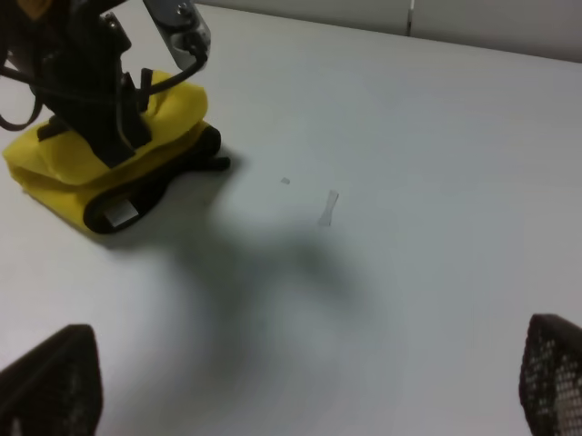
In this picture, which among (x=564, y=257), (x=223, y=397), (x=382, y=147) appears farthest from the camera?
(x=382, y=147)

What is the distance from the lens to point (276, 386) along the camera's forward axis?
0.372 metres

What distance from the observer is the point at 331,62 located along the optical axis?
0.614 metres

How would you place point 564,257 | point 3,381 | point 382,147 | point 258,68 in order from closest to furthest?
point 3,381
point 564,257
point 382,147
point 258,68

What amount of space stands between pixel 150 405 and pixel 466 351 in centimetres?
21.6

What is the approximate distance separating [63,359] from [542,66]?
1.988 feet

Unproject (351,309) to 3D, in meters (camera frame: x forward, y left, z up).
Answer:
(0.408, -0.043, -0.067)

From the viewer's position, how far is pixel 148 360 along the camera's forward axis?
0.388m

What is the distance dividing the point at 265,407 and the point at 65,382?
0.892 feet

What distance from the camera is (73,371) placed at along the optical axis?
0.113 meters

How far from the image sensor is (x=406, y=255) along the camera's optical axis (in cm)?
43.9

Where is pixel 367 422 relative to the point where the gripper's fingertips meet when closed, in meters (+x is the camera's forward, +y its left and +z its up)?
(0.234, -0.045, -0.100)

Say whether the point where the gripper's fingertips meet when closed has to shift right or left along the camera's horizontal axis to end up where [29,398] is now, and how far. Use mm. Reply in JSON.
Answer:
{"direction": "left", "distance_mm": 47}

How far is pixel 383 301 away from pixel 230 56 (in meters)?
0.353

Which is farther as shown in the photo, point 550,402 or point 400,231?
point 400,231

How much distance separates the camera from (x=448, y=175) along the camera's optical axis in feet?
1.620

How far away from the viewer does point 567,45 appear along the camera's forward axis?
23.45 inches

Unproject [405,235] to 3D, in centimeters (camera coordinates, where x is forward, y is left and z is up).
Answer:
(45.1, -9.1, -1.4)

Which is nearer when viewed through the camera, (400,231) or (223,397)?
(223,397)

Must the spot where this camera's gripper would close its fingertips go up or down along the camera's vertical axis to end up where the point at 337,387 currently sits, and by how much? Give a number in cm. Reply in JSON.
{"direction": "down", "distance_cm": 8.2}

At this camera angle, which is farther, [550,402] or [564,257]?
[564,257]

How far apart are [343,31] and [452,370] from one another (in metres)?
0.428

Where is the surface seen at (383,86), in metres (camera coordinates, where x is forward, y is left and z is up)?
(0.581, -0.094, 0.139)

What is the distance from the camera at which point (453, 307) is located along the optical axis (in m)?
0.407

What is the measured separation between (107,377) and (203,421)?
0.075 meters

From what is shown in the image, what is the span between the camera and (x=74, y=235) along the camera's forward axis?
18.24 inches

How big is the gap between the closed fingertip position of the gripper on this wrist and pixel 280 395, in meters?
0.263
